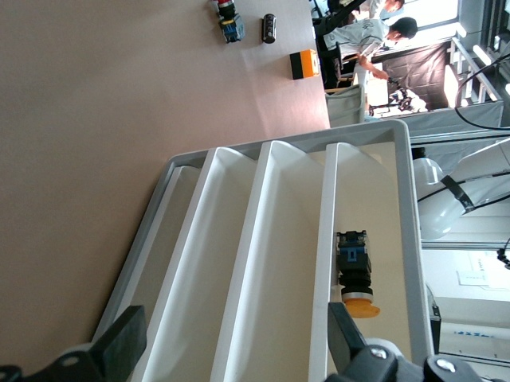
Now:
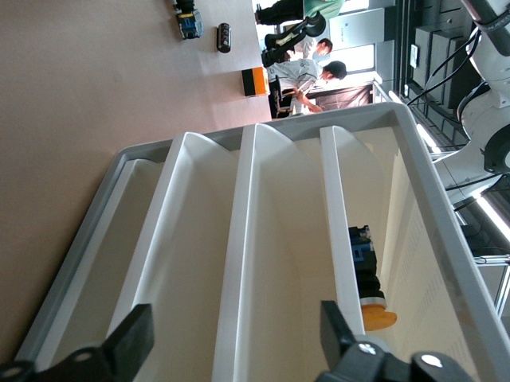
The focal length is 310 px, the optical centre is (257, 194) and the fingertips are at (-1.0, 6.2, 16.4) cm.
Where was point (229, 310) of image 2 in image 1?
[233, 304]
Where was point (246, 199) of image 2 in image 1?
[256, 208]
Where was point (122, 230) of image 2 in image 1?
[170, 226]
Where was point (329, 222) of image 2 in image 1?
[319, 231]
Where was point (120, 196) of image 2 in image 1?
[169, 198]
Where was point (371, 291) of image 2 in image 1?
[361, 287]
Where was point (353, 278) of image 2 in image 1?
[328, 281]
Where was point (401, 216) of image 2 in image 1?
[398, 223]
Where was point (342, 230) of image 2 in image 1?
[327, 239]
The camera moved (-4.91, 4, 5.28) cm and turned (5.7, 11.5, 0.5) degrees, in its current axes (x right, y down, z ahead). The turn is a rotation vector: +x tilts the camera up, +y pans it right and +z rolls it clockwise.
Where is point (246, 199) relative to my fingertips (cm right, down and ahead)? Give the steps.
Match in image 1: (256, 208)
Lens distortion: small
With the camera's turn undone = (256, 208) rotated by (-5.7, -11.5, -0.5) degrees = (193, 240)
Parallax in x = 193 − 246 = -53 px
Pixels from centre = 193 − 257 = -64 px
Depth = (focal length × move right − pixels from centre × move ahead) / parallax = (310 × (-4.91) − (-64) × 5.28) / (-53) = (-1522.1 − (-337.92)) / (-53) = -1184.18 / (-53) = 22.3 cm
Right of the camera = (x − centre x) × depth / focal length = (246 − 257) × 22.3 / 310 = -0.8 cm
Down from the camera = (y − centre y) × depth / focal length = (199 − 194) × 22.3 / 310 = 0.4 cm
From the fingertips = (right, down, depth) − fingertips = (-0.8, 0.4, 22.3) − (-1.0, 6.2, 16.4) = (0.2, -5.8, 5.9) cm
If I closed now, would that point be between the fingertips? no
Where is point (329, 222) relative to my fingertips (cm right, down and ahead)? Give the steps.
Match in image 1: (319, 231)
Lens distortion: small
With the camera's turn undone = (319, 231) rotated by (-5.7, -11.5, -0.5) degrees = (257, 262)
Parallax in x = 257 − 329 = -72 px
Pixels from centre = 257 − 257 = 0 px
Depth = (focal length × move right − pixels from centre × move ahead) / parallax = (310 × (-4.91) − 0 × 5.28) / (-72) = (-1522.1 − 0) / (-72) = -1522.1 / (-72) = 21.1 cm
Right of the camera = (x − centre x) × depth / focal length = (329 − 257) × 21.1 / 310 = 4.9 cm
Down from the camera = (y − centre y) × depth / focal length = (222 − 194) × 21.1 / 310 = 1.9 cm
From the fingertips = (right, down, depth) − fingertips = (4.9, 1.9, 21.1) − (-1.0, 6.2, 16.4) = (5.9, -4.3, 4.7) cm
If I closed now, would that point be between the fingertips? no
